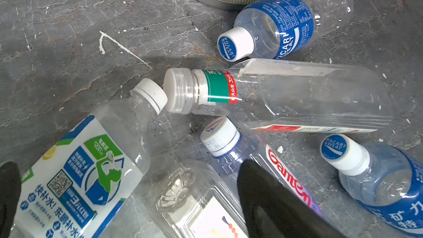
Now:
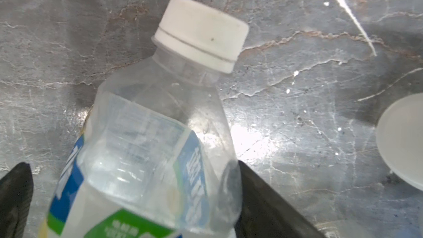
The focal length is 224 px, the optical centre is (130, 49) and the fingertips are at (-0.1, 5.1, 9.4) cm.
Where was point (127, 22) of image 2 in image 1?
[27, 83]
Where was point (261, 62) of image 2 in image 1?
[103, 85]
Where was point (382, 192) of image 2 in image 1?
[193, 140]
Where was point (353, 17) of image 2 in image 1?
[134, 55]
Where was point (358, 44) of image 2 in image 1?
[142, 66]
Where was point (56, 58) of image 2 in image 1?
out of view
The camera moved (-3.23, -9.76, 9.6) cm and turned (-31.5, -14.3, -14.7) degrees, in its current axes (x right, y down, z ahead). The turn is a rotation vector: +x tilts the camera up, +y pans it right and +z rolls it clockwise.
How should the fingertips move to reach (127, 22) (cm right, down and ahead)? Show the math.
Match in image 1: (27, 83)
Lens distortion: small, but non-square pixels can throw off triangulation
Depth by eye ~ 11.8 cm
Right of the camera = (x - centre x) * depth / focal length = (127 - 130) * 11.8 / 224 = -0.2 cm
Down from the camera = (y - centre y) * depth / focal length = (22 - 49) * 11.8 / 224 = -1.4 cm
Offset = (right, down, depth) - fingertips = (-0.2, -1.4, 11.8) - (-0.1, 5.1, 9.4) = (-0.1, -6.5, 2.4) cm
Would closing now pinch that exact spot? no
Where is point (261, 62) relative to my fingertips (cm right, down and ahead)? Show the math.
Match in image 1: (103, 85)
Lens distortion: small
With the camera's turn undone = (103, 85) rotated by (31.5, 14.3, 14.7) degrees = (168, -44)
Parallax in y = -44 - 62 = -106 px
Pixels from centre = -44 - 49 = -93 px
Depth = (focal length * move down - pixels from centre * move ahead) / parallax = (224 * (-9.76) - (-93) * 9.6) / (-106) = (-2186.24 - (-892.8)) / (-106) = -1293.44 / (-106) = 12.2 cm
Right of the camera = (x - centre x) * depth / focal length = (261 - 130) * 12.2 / 224 = 7.1 cm
Down from the camera = (y - centre y) * depth / focal length = (62 - 49) * 12.2 / 224 = 0.7 cm
Offset = (right, down, depth) - fingertips = (7.1, 0.7, 12.2) - (-0.1, 5.1, 9.4) = (7.2, -4.4, 2.8) cm
Would closing now pinch that exact spot? no
